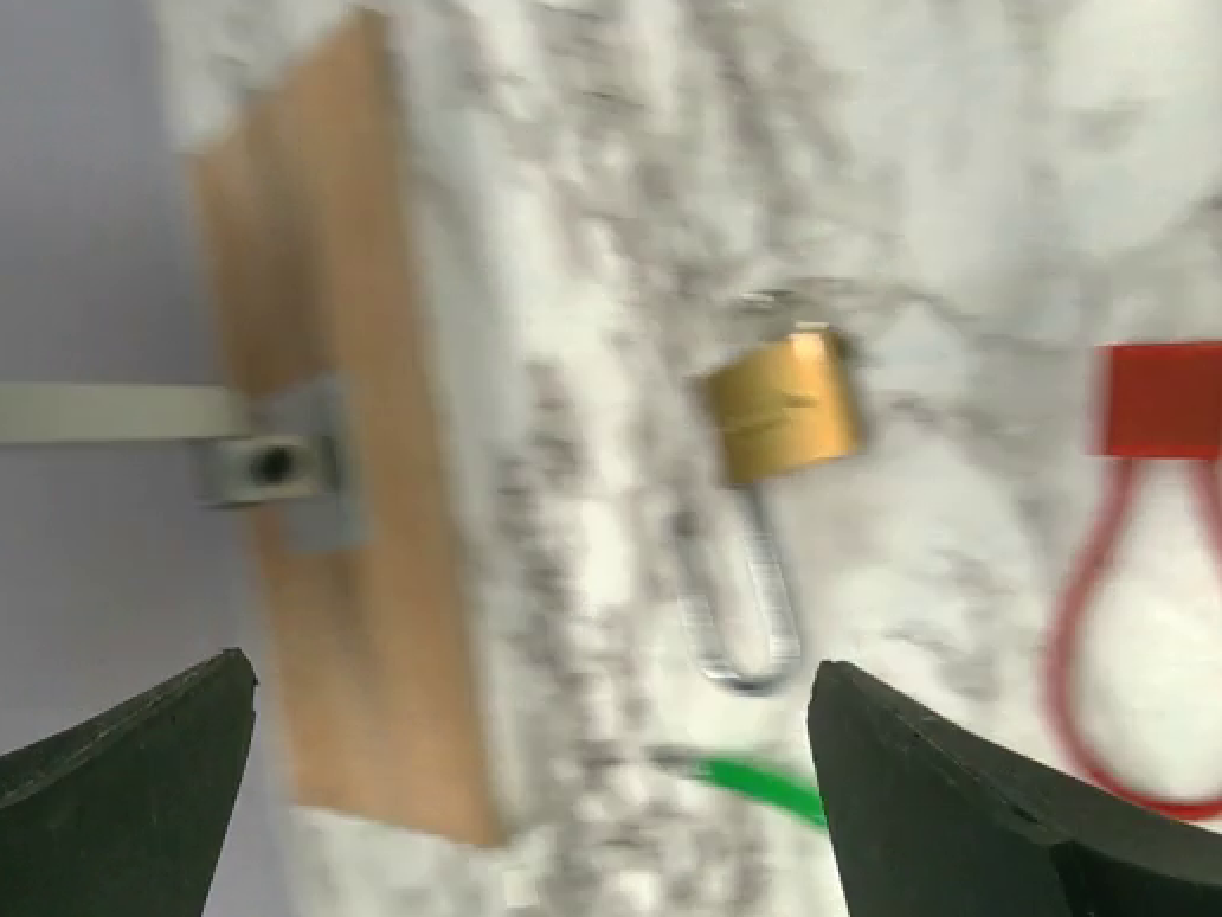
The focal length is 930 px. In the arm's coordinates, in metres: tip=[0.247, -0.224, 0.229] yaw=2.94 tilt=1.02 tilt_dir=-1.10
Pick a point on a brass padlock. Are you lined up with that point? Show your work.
Brass padlock: pixel (782, 404)
Where the gripper would land if it went straight down: (1025, 560)
Gap right in the picture ≈ -0.080 m
Gap up in the picture ≈ 0.051 m
Picture right, in the arm's axes = (cos(yaw), sin(yaw)) = (cos(2.94), sin(2.94)) = (-0.980, 0.200)
Picture up, in the arm's axes = (-sin(yaw), cos(yaw)) = (-0.200, -0.980)
Move = gap right · picture right + gap up · picture up = -0.080 · (-0.980, 0.200) + 0.051 · (-0.200, -0.980) = (0.068, -0.066) m
New position = tip + move = (0.247, -0.224) + (0.068, -0.066) = (0.315, -0.290) m
Distance to move = √(0.068² + (-0.066)²) = 0.095 m
Lined up (within 0.02 m)? 0.095 ≥ 0.02, so no
